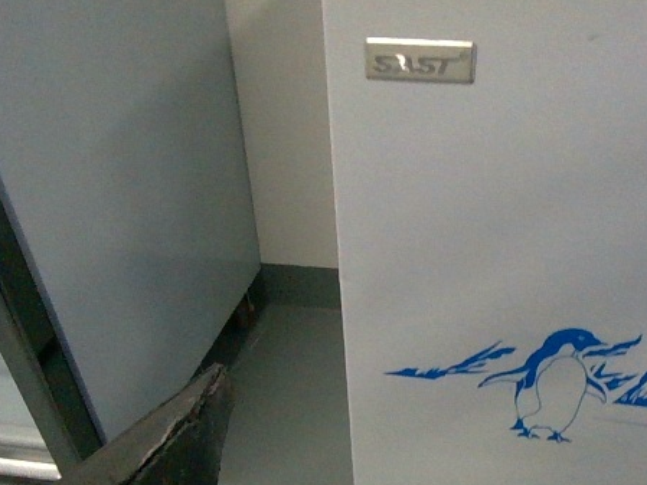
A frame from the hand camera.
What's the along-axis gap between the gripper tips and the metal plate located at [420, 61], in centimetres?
29.8 centimetres
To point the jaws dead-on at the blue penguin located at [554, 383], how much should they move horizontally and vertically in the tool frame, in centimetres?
right: 11.4 centimetres and down: 25.5 centimetres
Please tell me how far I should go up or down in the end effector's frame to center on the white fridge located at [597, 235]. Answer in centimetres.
down: 11.2 centimetres
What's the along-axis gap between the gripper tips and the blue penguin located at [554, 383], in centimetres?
29.4 centimetres
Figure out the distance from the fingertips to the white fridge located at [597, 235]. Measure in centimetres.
33.3 centimetres
